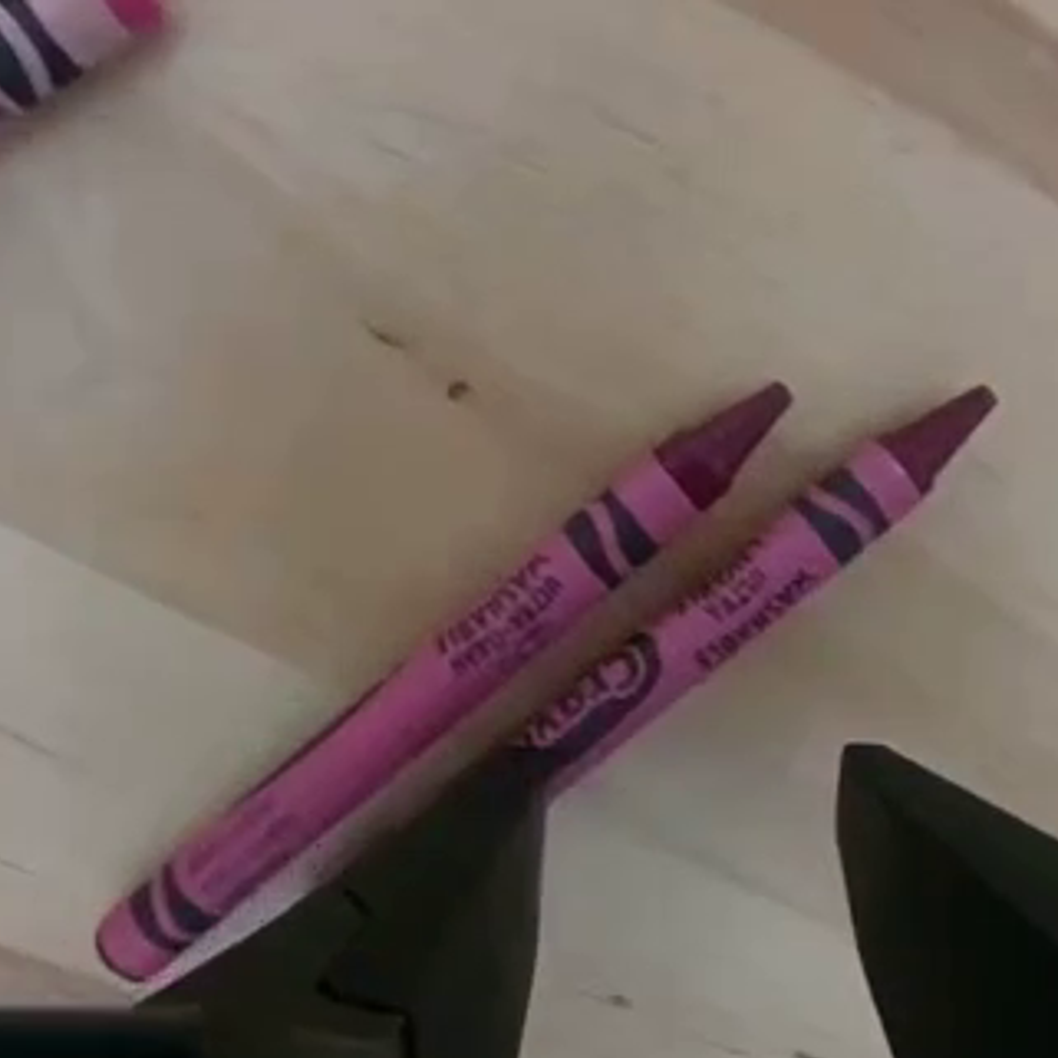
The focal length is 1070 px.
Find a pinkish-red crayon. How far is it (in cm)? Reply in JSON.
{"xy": [858, 499], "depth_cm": 10.6}
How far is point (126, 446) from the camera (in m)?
0.106
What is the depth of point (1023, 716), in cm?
12.0
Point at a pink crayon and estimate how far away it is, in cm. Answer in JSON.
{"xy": [8, 51], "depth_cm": 9.0}
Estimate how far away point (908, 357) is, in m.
0.109
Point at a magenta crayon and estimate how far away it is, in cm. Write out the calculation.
Position in the image: (377, 739)
Endpoints: (106, 964), (786, 390)
Size in pixels = √((786 - 106)² + (964 - 390)²) = 890 px
True size ≈ 9.4 cm
Depth = focal length · true size / size in pixels = 1070 · 9.4 / 890 = 11.3 cm
